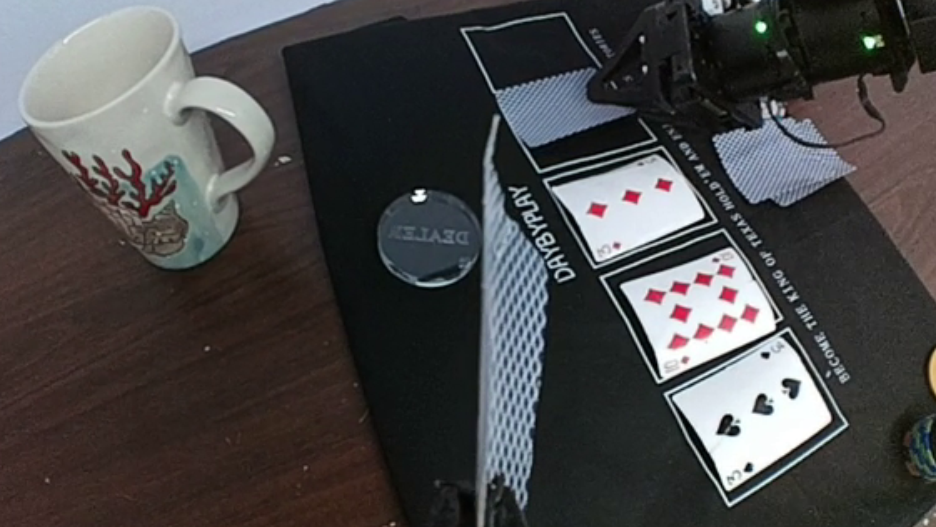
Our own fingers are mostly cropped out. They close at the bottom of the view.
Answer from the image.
Prompt: To center the gripper on the mug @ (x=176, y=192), go left or right?
Response: Left, I think.

Prompt: Project the fingertip-to-mug vector onto the approach axis: how long is it?
Response: Close to 183 millimeters.

